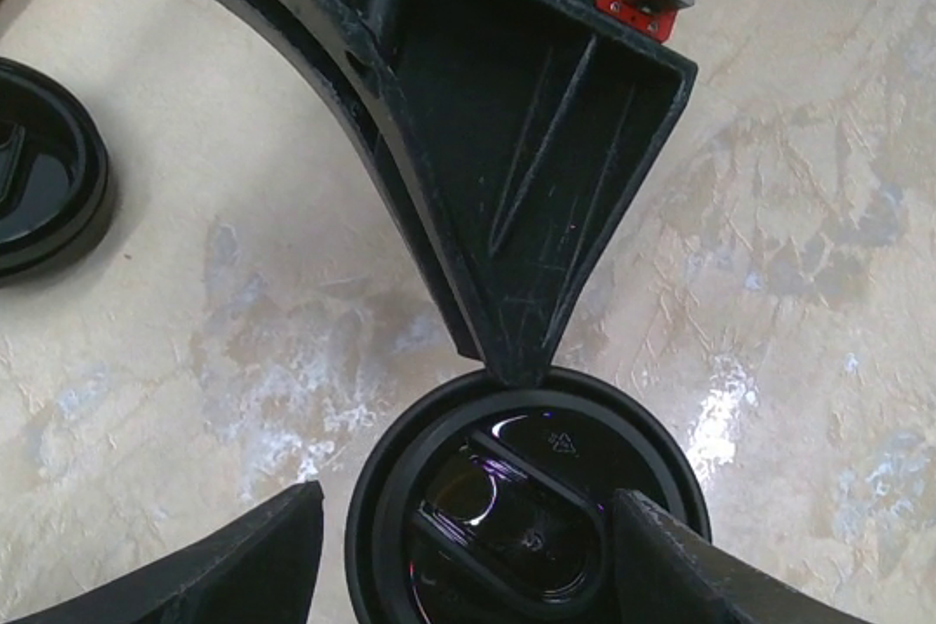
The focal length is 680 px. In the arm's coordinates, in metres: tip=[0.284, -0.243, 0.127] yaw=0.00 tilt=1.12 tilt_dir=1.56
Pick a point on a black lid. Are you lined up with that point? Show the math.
Black lid: at (23, 164)
Where the gripper would land if lowered vertically: (467, 515)
Offset right in the image ≈ -0.178 m
Offset up in the image ≈ 0.143 m
Image right, in the arm's axes = (cos(yaw), sin(yaw)) = (cos(0.00), sin(0.00)) = (1.000, 0.000)
Image up, in the arm's axes = (-sin(yaw), cos(yaw)) = (0.000, 1.000)
Move = offset right × image right + offset up × image up = -0.178 × (1.000, 0.000) + 0.143 × (0.000, 1.000) = (-0.178, 0.143) m
New position = tip + move = (0.284, -0.243) + (-0.178, 0.143) = (0.106, -0.100) m
Length of the move = √((-0.178)² + 0.143²) = 0.228 m
Lined up (within 0.02 m)? 0.228 ≥ 0.02, so no
